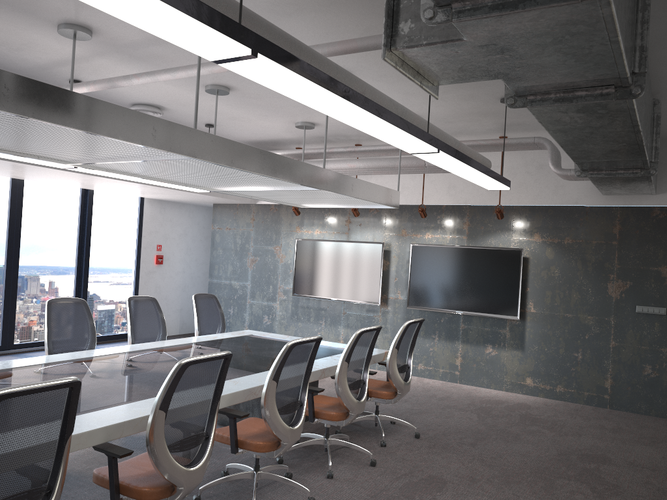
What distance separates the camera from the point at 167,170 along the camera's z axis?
15.3 ft

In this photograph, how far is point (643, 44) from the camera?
2971 millimetres

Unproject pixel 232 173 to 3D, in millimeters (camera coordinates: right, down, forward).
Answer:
(-804, -608, 4586)

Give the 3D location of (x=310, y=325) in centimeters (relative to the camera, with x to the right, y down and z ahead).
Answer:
(-38, 125, 948)

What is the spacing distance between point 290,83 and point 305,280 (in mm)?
6991

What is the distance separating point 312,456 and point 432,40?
3610 millimetres

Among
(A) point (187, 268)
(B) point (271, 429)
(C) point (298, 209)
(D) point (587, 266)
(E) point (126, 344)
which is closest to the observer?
(B) point (271, 429)

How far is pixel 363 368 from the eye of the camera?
4899 millimetres

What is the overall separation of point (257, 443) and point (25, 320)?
21.0 ft

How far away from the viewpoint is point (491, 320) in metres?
7.99

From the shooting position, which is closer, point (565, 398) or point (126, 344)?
point (565, 398)

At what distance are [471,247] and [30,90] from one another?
247 inches

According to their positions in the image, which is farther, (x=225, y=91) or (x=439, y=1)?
(x=225, y=91)

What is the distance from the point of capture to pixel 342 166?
7.22 meters

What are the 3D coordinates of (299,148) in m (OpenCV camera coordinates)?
(-0.53, -1.58, 8.93)

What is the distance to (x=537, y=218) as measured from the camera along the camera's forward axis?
7.73 meters

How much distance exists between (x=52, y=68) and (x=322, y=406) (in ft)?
13.4

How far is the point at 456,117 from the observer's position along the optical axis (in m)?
6.53

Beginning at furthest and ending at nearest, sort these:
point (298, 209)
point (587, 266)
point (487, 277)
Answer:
point (298, 209), point (487, 277), point (587, 266)

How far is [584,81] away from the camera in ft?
9.70

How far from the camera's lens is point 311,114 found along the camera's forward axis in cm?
680

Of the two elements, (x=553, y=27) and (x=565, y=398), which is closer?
(x=553, y=27)

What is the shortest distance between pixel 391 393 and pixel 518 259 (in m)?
3.21
